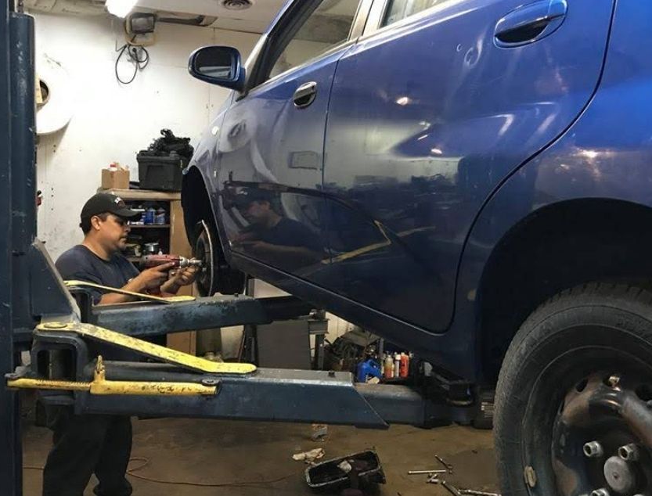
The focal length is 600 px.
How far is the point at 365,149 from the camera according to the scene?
4.88ft

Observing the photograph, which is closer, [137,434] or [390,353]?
[137,434]

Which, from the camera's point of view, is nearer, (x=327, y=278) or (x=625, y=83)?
(x=625, y=83)

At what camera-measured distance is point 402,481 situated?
3151 mm

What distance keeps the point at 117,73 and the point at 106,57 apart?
6.5 inches

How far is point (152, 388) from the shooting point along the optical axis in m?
1.43

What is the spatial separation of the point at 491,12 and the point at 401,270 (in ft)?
1.93

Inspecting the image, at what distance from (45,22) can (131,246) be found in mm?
2172

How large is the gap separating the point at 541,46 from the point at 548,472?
2.56 ft

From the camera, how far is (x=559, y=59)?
103 centimetres

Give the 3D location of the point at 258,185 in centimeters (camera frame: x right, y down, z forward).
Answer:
(-23, -22, 209)

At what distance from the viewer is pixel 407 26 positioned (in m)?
1.43

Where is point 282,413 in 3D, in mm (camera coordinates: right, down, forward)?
(-107, 413, 1514)

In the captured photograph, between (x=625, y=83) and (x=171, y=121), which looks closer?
(x=625, y=83)

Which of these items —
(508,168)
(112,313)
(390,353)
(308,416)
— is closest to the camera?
(508,168)

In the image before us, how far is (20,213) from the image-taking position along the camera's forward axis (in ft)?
5.14

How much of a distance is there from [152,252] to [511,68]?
4397 millimetres

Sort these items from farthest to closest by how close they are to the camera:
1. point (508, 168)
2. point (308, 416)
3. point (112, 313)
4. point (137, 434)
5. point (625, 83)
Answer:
point (137, 434)
point (112, 313)
point (308, 416)
point (508, 168)
point (625, 83)

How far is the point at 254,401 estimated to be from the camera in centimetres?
151

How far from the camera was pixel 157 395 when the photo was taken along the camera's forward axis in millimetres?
1443

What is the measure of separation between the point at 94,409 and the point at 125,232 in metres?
1.81

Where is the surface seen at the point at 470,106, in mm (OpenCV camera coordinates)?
(289, -283, 1200)

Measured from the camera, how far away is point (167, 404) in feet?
4.81
